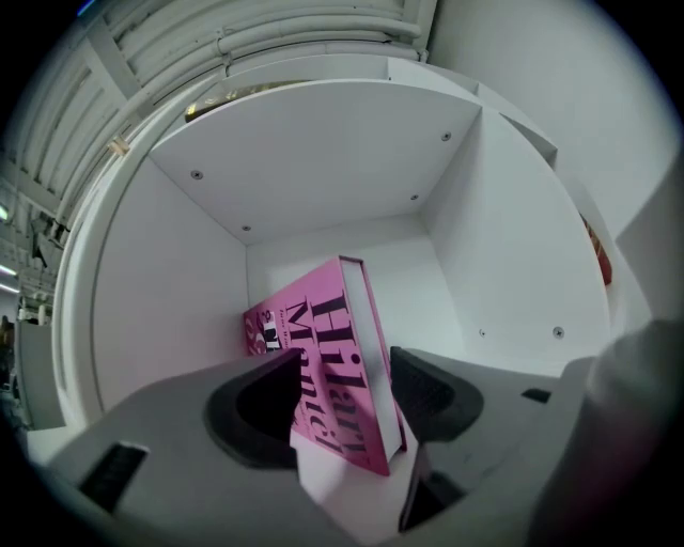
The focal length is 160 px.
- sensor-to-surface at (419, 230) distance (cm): 31.8
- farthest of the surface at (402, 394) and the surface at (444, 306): surface at (444, 306)
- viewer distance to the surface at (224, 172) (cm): 14.7
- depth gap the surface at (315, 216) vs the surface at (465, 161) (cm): 10.5
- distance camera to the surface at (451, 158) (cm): 19.2
